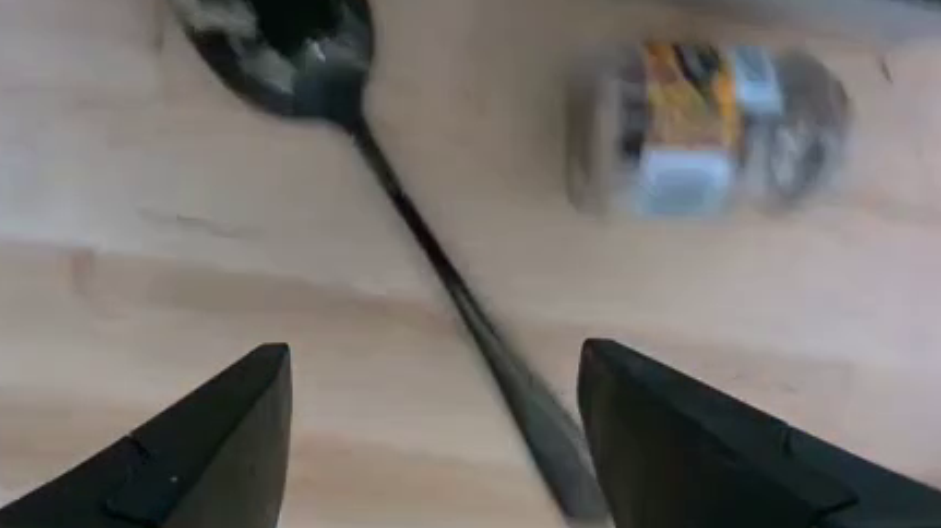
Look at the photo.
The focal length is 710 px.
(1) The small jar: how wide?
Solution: 3.8 centimeters
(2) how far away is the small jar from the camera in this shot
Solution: 15.0 centimeters
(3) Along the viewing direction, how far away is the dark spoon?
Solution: 16.9 centimeters
